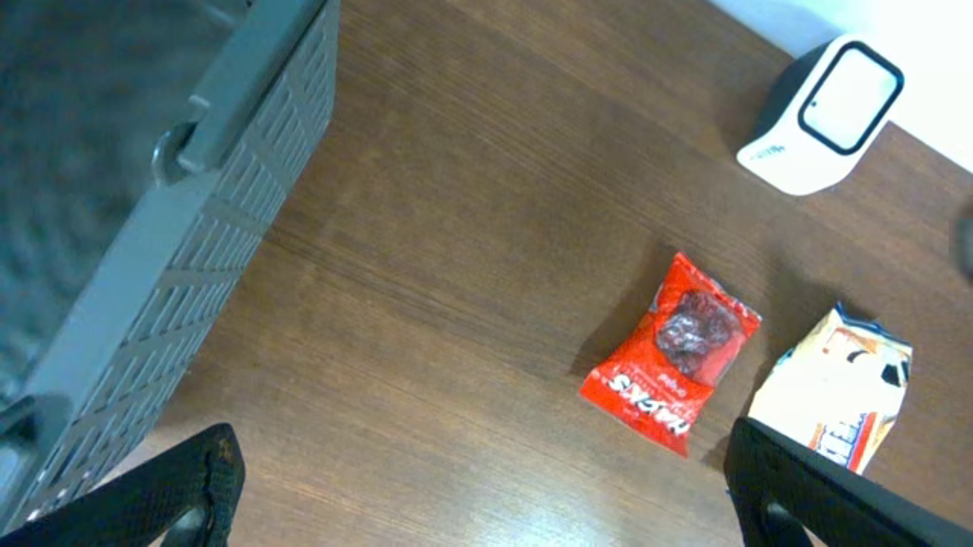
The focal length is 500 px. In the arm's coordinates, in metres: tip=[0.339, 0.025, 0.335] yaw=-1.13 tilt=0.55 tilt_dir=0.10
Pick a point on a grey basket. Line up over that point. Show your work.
Grey basket: at (88, 386)
Going straight down, the gripper lands at: (405, 335)
Gap right in the picture ≈ -0.107 m
Gap up in the picture ≈ 0.002 m
Picture right, in the arm's axes = (cos(yaw), sin(yaw)) = (cos(-1.13), sin(-1.13)) = (0.427, -0.904)
Picture up, in the arm's axes = (-sin(yaw), cos(yaw)) = (0.904, 0.427)
Move = gap right × picture right + gap up × picture up = -0.107 × (0.427, -0.904) + 0.002 × (0.904, 0.427) = (-0.044, 0.098) m
New position = tip + move = (0.339, 0.025) + (-0.044, 0.098) = (0.295, 0.123) m
Distance to move = √((-0.044)² + 0.098²) = 0.107 m
Lined up already (within 0.02 m)? 0.107 ≥ 0.02, so no
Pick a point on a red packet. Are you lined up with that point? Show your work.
Red packet: at (649, 386)
Going straight down, the gripper lands at: (405, 335)
Gap right in the picture ≈ 0.218 m
Gap up in the picture ≈ -0.043 m
Picture right, in the arm's axes = (cos(yaw), sin(yaw)) = (cos(-1.13), sin(-1.13)) = (0.427, -0.904)
Picture up, in the arm's axes = (-sin(yaw), cos(yaw)) = (0.904, 0.427)
Move = gap right × picture right + gap up × picture up = 0.218 × (0.427, -0.904) + (-0.043) × (0.904, 0.427) = (0.054, -0.215) m
New position = tip + move = (0.339, 0.025) + (0.054, -0.215) = (0.393, -0.190) m
Distance to move = √(0.054² + (-0.215)²) = 0.222 m
Lined up (within 0.02 m)? 0.222 ≥ 0.02, so no
